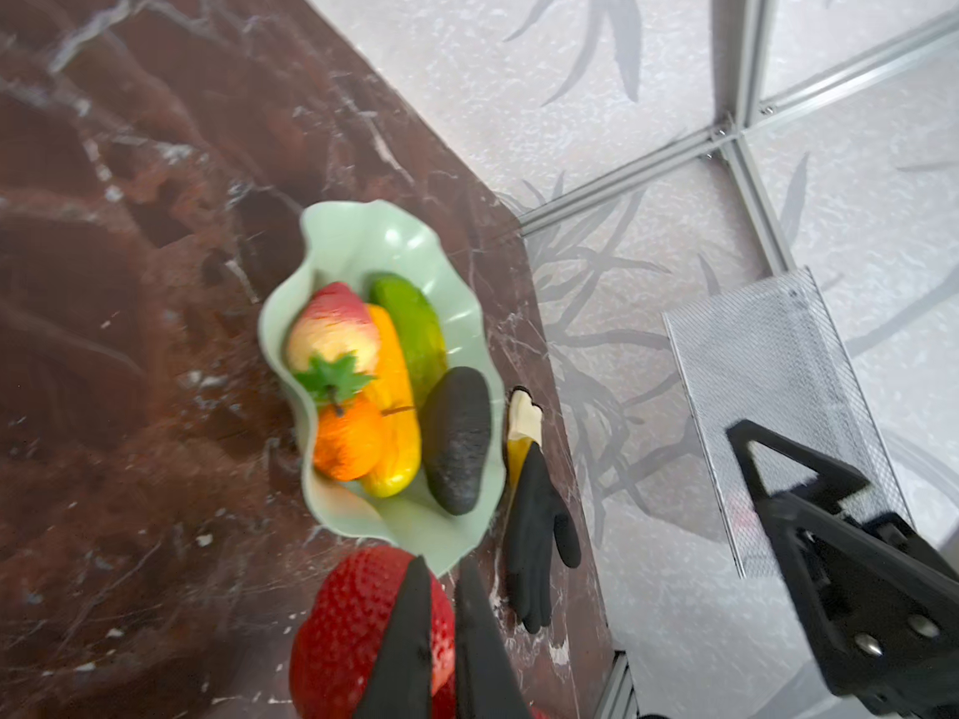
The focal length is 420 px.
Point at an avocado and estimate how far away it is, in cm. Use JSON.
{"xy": [457, 413], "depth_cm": 27.6}
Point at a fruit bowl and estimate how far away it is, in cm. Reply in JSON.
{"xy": [362, 238], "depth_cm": 28.2}
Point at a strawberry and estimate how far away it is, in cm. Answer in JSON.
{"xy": [337, 644], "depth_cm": 9.5}
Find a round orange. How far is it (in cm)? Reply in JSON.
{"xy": [349, 446], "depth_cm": 22.8}
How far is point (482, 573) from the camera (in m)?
0.388
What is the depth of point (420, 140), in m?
0.520
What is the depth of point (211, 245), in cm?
23.9
